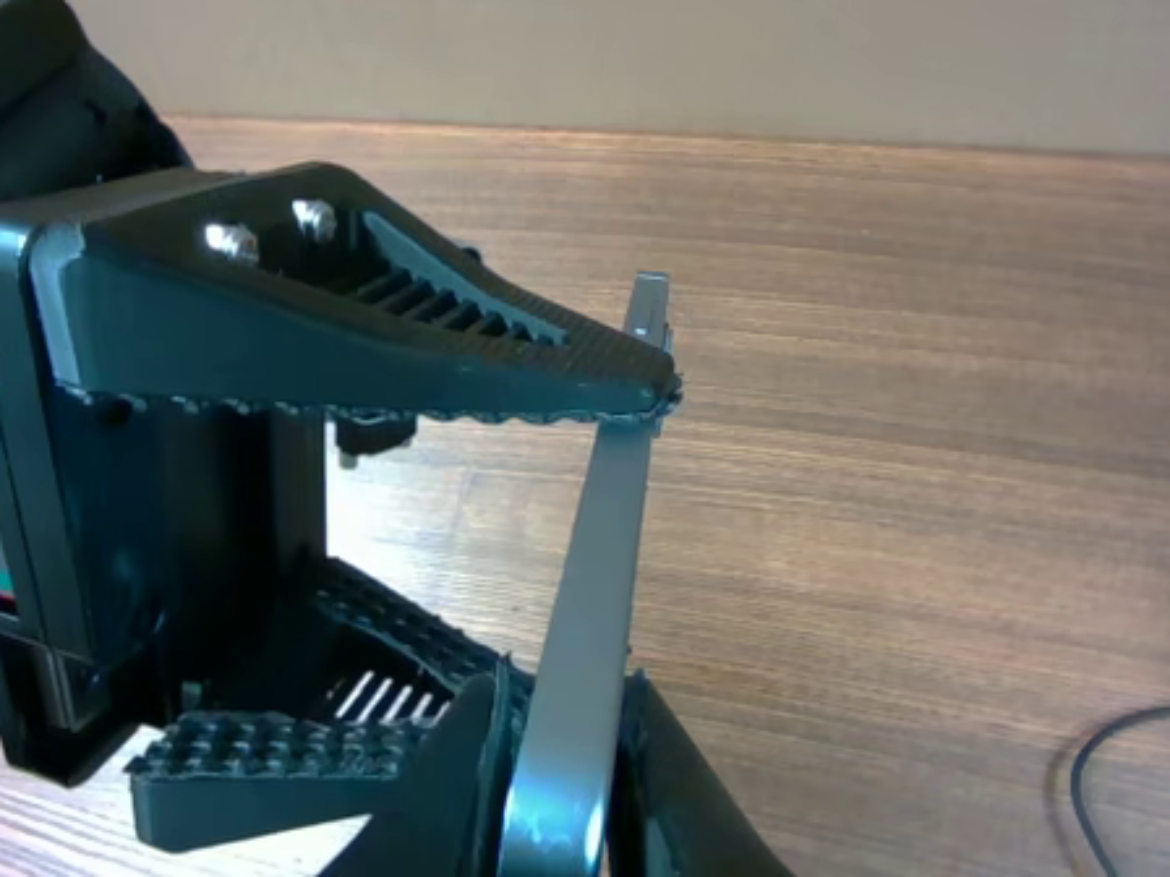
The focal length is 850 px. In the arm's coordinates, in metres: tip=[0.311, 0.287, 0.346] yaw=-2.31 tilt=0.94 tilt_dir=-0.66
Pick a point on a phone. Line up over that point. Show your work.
Phone: at (609, 512)
Spot straight below the gripper: (559, 716)
Error right in the picture ≈ 0.007 m
Error up in the picture ≈ 0.022 m
Picture right, in the arm's axes = (cos(yaw), sin(yaw)) = (cos(-2.31), sin(-2.31)) = (-0.674, -0.739)
Picture up, in the arm's axes = (-sin(yaw), cos(yaw)) = (0.739, -0.674)
Move = error right × picture right + error up × picture up = 0.007 × (-0.674, -0.739) + 0.022 × (0.739, -0.674) = (0.012, -0.020) m
New position = tip + move = (0.311, 0.287) + (0.012, -0.020) = (0.323, 0.267) m
Distance to move = √(0.012² + (-0.020)²) = 0.023 m
Lined up already (within 0.02 m)? 0.023 ≥ 0.02, so no
